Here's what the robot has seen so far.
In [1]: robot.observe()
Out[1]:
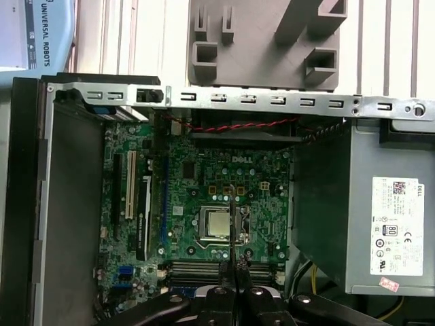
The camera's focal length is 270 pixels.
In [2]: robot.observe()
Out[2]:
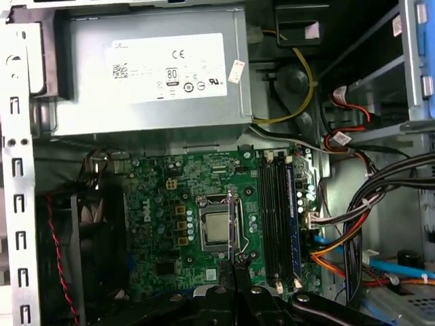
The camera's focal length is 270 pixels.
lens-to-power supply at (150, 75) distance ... 0.178 metres
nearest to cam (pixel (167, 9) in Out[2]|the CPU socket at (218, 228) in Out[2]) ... pixel (167, 9) in Out[2]
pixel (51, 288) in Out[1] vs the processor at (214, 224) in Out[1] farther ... the processor at (214, 224) in Out[1]
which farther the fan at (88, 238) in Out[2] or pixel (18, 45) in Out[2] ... the fan at (88, 238) in Out[2]
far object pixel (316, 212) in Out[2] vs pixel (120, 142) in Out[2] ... pixel (316, 212) in Out[2]
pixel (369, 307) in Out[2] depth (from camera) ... 0.253 metres
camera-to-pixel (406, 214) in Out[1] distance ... 0.213 metres
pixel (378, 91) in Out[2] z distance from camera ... 0.266 metres
